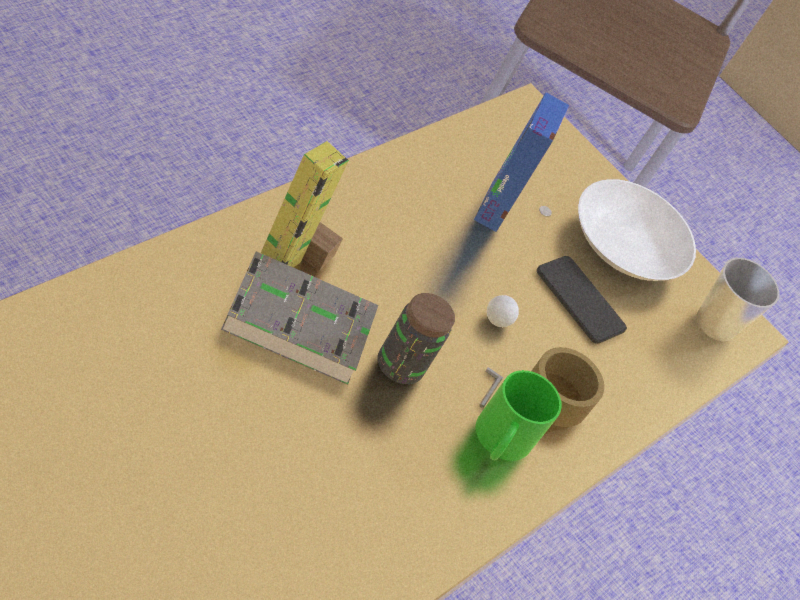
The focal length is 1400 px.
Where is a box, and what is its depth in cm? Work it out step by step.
Pixel: (521, 161)
Edges: (484, 225), (558, 100)
Span in the image = sqrt((558 - 484)**2 + (225 - 100)**2) = 145 px
Real span ~ 20.8 cm
Depth = focal length * real span / span in the image = 1400 * 20.8 / 145 = 200.8 cm
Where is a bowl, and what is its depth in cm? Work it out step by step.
Pixel: (636, 230)
Edges: (582, 195), (690, 267)
Span in the image = sqrt((690 - 582)**2 + (267 - 195)**2) = 130 px
Real span ~ 19.0 cm
Depth = focal length * real span / span in the image = 1400 * 19.0 / 130 = 204.6 cm
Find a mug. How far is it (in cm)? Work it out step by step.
Pixel: (511, 427)
Edges: (489, 451), (545, 379)
Span in the image = sqrt((545 - 489)**2 + (451 - 379)**2) = 91 px
Real span ~ 11.4 cm
Depth = focal length * real span / span in the image = 1400 * 11.4 / 91 = 175.4 cm
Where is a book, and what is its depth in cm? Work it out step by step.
Pixel: (301, 318)
Edges: (238, 290), (364, 345)
Span in the image = sqrt((364 - 238)**2 + (345 - 290)**2) = 137 px
Real span ~ 17.0 cm
Depth = focal length * real span / span in the image = 1400 * 17.0 / 137 = 173.7 cm
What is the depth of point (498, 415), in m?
1.706
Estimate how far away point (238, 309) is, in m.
1.701
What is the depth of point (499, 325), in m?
1.864
